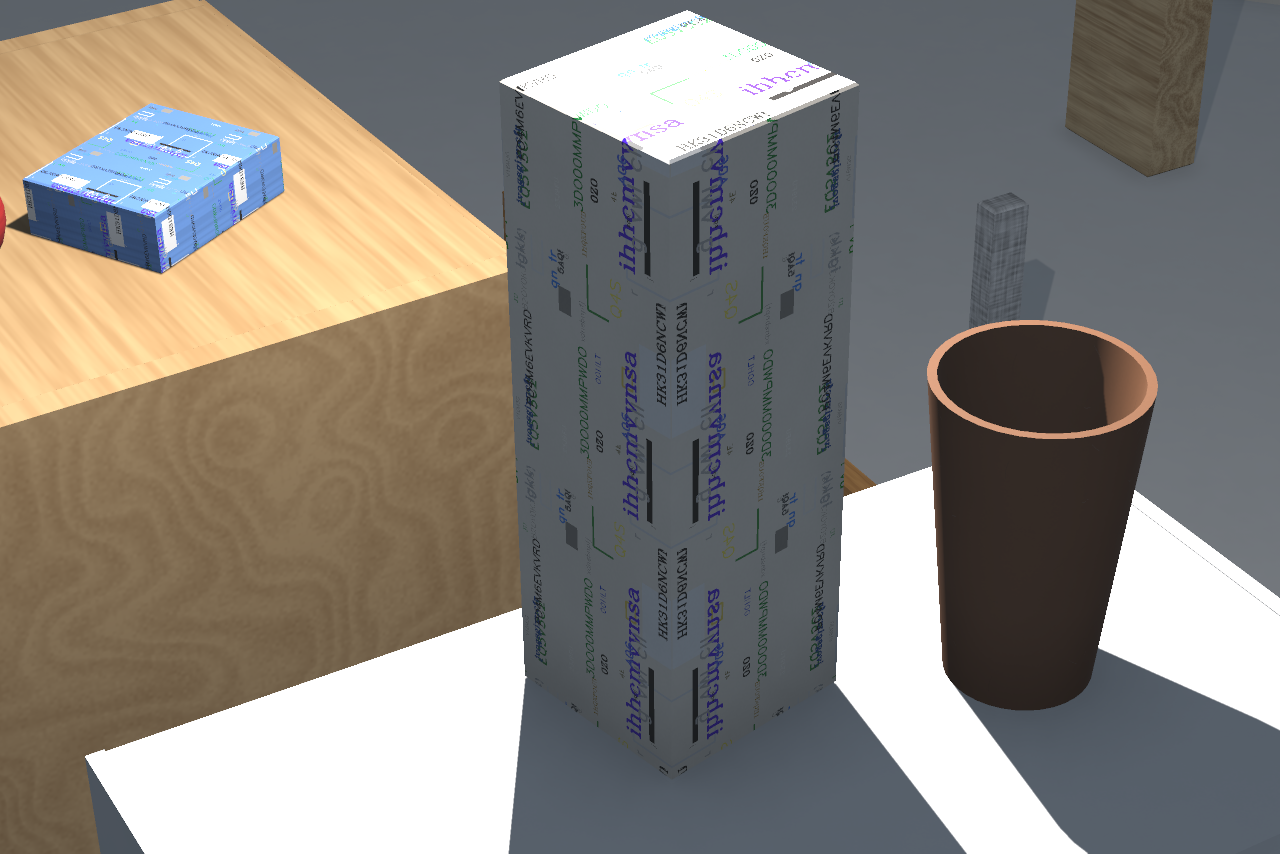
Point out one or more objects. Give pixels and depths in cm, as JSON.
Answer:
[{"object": "box", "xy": [154, 187], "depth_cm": 114.5}]

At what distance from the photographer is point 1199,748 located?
2.573 feet

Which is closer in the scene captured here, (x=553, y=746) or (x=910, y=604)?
(x=553, y=746)

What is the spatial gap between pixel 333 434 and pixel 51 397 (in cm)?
13.1

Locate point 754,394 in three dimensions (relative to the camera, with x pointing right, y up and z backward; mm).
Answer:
(32, 9, -725)

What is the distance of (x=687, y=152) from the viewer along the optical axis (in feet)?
2.186

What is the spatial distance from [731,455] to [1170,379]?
2.844 meters

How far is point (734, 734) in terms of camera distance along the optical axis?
2.579 feet

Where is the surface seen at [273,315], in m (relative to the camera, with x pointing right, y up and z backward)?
(-0.158, 0.048, -1.106)

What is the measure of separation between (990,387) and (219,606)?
45.7cm

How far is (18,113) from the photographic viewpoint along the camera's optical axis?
1279 millimetres

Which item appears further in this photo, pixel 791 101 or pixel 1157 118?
pixel 1157 118

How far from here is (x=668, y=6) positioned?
457.5 cm

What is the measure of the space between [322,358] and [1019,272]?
2.173m

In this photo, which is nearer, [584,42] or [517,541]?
[517,541]

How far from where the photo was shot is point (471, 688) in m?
0.813

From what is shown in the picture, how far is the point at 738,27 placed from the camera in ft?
14.744

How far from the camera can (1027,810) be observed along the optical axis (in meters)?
0.761
